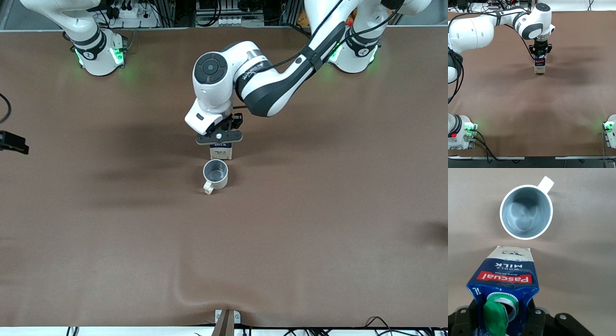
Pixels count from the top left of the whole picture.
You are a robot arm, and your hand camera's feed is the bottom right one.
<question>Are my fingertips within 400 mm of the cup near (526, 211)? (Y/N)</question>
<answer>Y</answer>
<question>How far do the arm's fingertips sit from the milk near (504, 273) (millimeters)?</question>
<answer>Approximately 43 mm.</answer>
